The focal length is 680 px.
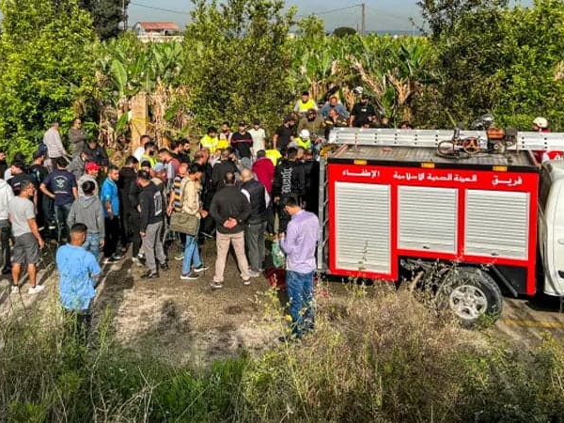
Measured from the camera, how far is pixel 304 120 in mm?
16493

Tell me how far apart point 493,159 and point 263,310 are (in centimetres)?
365

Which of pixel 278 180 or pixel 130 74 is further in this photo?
pixel 130 74

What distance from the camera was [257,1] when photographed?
14580 mm

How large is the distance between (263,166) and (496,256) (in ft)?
16.3

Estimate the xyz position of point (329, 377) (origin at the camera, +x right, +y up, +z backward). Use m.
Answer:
(0.41, -1.44, -5.95)

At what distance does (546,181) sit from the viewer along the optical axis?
30.1 feet

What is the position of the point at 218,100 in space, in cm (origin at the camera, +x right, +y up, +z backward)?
(-144, 254, -1555)

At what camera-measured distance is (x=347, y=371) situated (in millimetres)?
6044

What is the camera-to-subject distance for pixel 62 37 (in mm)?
16786

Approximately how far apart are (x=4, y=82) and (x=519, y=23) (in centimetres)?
1186

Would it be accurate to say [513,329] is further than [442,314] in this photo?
Yes

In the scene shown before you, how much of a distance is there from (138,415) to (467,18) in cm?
1068

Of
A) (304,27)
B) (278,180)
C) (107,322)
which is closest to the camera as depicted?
(107,322)

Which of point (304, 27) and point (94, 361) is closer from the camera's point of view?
point (94, 361)

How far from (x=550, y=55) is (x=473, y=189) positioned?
27.0ft

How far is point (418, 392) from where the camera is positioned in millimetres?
5911

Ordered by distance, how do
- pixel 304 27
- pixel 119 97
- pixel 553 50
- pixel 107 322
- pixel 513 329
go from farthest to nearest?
1. pixel 304 27
2. pixel 119 97
3. pixel 553 50
4. pixel 513 329
5. pixel 107 322

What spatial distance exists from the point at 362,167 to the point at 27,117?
1022 cm

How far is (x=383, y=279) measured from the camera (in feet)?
30.3

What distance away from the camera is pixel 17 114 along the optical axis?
15994mm

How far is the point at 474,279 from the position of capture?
28.5ft

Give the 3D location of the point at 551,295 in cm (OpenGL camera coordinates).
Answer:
(345, -108, -881)
